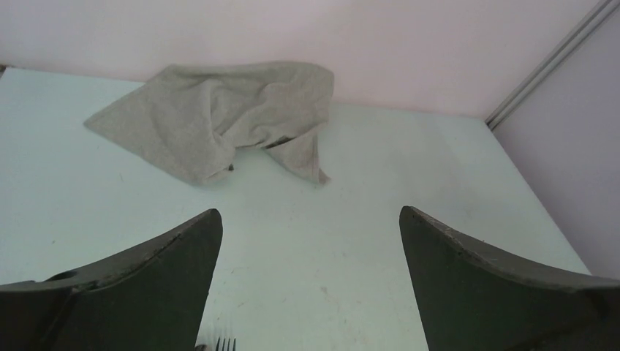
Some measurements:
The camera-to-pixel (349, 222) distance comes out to 557 mm.
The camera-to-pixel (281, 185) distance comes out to 564 mm.
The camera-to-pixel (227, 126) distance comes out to 574 mm.
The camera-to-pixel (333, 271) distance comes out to 492 mm.
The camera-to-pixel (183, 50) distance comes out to 590 mm.
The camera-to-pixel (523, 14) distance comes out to 666 mm.
